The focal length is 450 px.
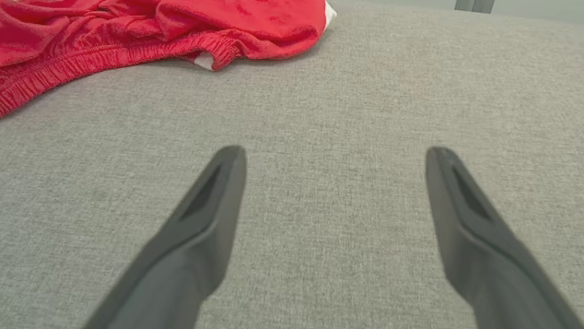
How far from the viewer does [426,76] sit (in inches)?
12.84

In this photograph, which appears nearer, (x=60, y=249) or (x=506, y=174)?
(x=60, y=249)

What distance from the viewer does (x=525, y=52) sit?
1.206 feet

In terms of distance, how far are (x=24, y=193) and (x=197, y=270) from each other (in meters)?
0.201

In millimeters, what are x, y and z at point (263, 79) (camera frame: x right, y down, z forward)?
(-20, -61, 320)

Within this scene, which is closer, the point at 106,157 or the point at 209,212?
the point at 209,212

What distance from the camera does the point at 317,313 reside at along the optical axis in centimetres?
19.7

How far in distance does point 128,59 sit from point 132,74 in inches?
0.54

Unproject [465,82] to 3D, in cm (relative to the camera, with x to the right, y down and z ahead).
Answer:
(12.9, -6.1, 32.1)

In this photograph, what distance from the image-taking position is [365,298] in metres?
0.201

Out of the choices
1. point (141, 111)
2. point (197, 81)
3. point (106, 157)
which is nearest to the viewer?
point (106, 157)

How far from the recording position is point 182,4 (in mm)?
314

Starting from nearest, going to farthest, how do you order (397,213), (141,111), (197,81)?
(397,213) < (141,111) < (197,81)

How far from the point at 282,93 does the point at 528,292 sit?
0.250m

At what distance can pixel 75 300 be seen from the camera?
200 millimetres

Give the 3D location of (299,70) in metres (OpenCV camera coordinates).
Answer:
(0.006, -0.070, 0.328)

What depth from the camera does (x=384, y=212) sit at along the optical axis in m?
0.232

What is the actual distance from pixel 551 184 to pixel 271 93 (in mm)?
182

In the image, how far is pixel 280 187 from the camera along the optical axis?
0.243 metres

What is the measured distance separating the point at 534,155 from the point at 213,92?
0.210 metres

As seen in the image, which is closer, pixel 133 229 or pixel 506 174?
pixel 133 229

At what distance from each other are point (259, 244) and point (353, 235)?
4.6 cm

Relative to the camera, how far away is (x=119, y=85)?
0.315 meters
